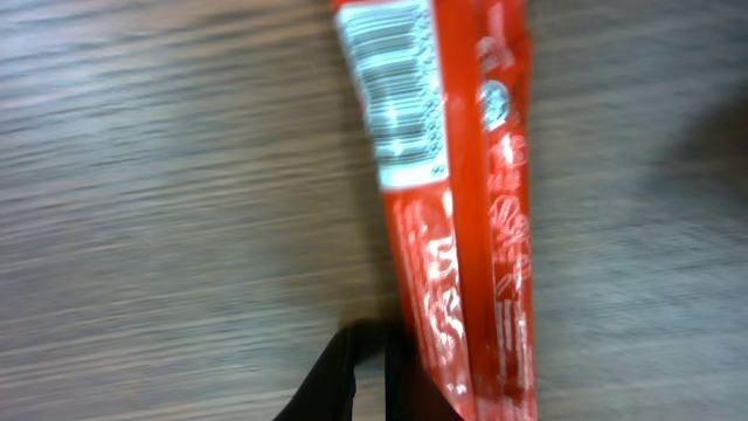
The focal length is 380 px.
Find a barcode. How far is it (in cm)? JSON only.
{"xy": [386, 28], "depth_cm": 6.8}
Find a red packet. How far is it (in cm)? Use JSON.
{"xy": [437, 52], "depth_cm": 6.9}
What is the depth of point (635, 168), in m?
0.082
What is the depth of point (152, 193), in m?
0.083
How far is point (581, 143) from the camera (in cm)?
8.0
